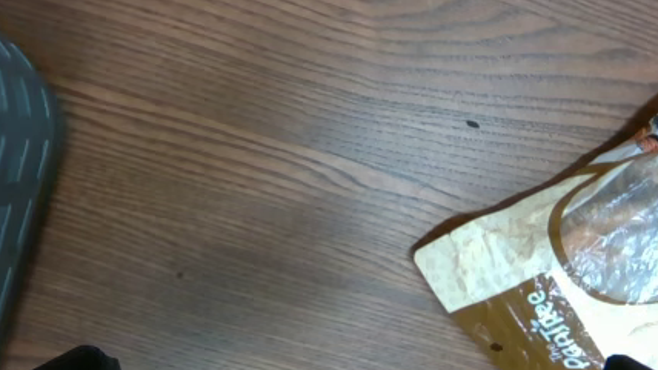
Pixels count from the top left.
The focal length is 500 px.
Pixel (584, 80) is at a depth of 320 mm.
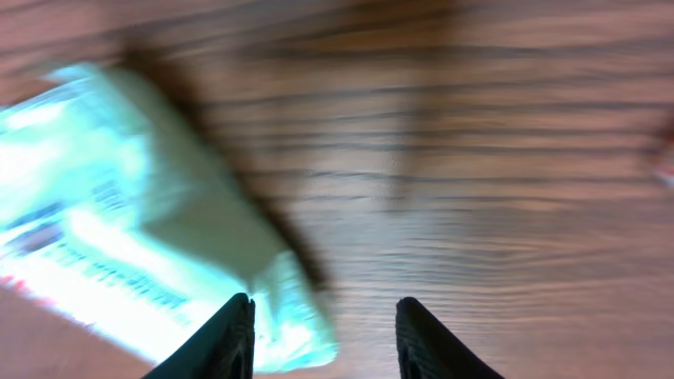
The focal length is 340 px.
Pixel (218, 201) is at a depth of 102 mm.
